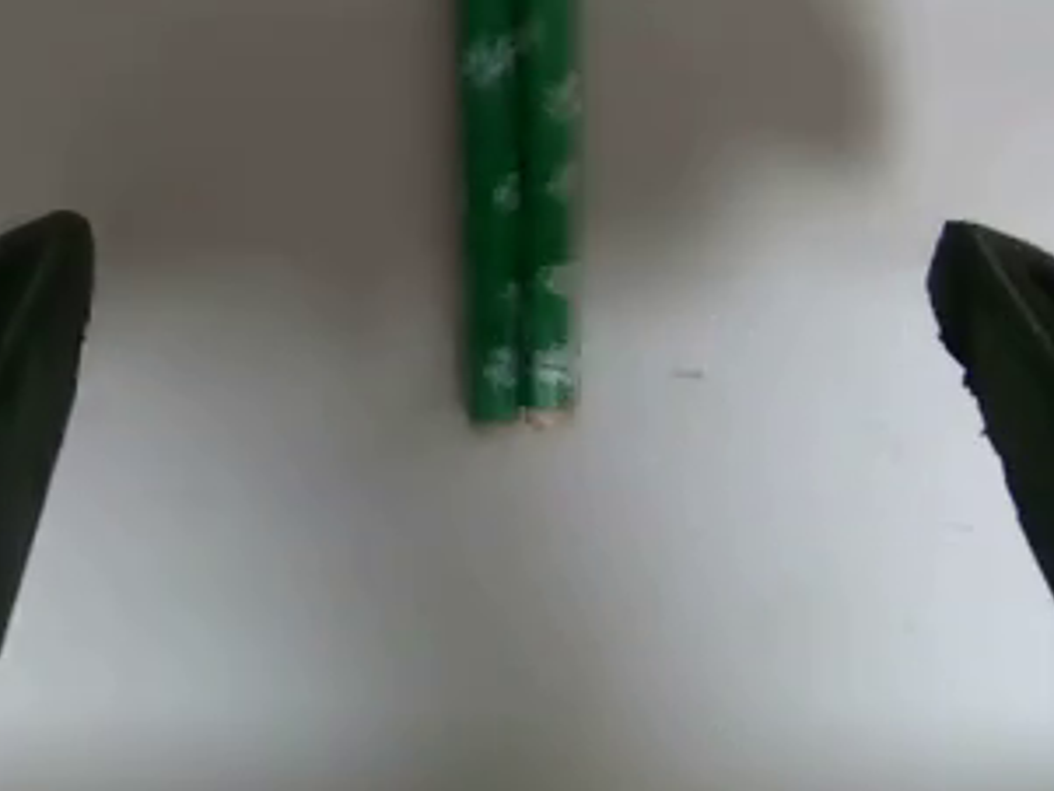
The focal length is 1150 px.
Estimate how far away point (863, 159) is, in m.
0.165
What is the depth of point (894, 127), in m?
0.164
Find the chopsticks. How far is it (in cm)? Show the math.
Location: (512, 68)
Endpoints: (458, 38), (581, 34)
Span in the image = sqrt((581 - 458)^2 + (38 - 34)^2) = 123 px
Real span: about 1.6 cm
Distance = focal length * real span / span in the image = 1150 * 1.6 / 123 = 15.0 cm
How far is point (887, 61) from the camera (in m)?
0.161
